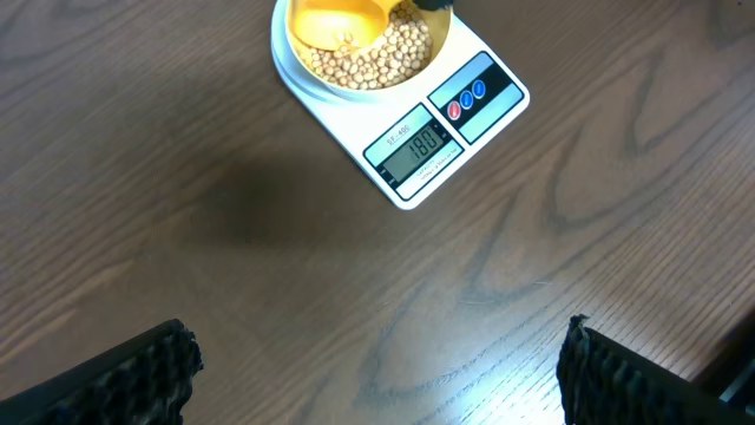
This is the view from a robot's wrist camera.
Operator: How should I move — left/right, up/down — so the gripper aims at the pale yellow bowl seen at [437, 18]? Reply in plain English.
Robot: Slide 4.7 centimeters to the right and 7.8 centimeters up.
Operator: What forward distance along the gripper's pointing direction separates the fingertips from the yellow measuring spoon? Reply in plain English.
Robot: It's 26.9 centimeters.
Operator: How far is the scale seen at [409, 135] from the end effector fingertips? Reply in plain English.
Robot: Looks like 24.6 centimeters.
Operator: Tell me the along-axis distance from the gripper's tips to the pale yellow bowl. Reply in plain English.
Robot: Estimated 28.3 centimeters.
